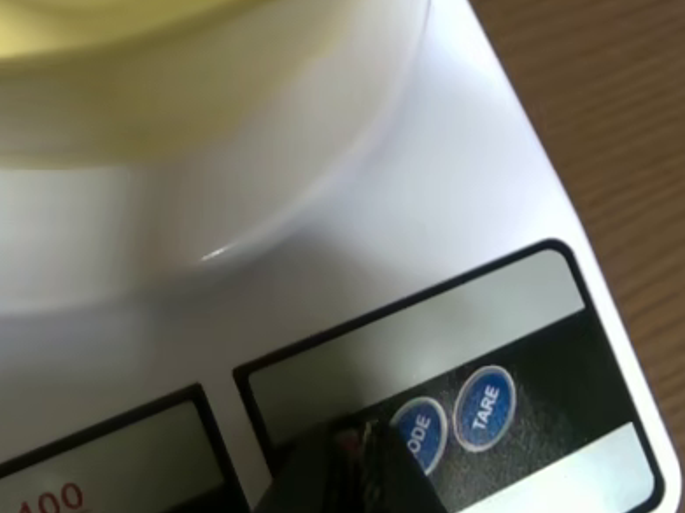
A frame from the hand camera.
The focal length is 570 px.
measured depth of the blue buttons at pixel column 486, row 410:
10.3 centimeters
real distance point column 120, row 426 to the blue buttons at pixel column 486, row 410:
6.4 centimeters
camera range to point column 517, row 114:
11.6 centimeters
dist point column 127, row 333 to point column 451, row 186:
6.4 centimeters
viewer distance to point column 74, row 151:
9.5 centimeters
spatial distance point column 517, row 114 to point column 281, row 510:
8.8 centimeters
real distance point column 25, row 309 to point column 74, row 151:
2.7 centimeters
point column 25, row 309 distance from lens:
9.3 centimeters
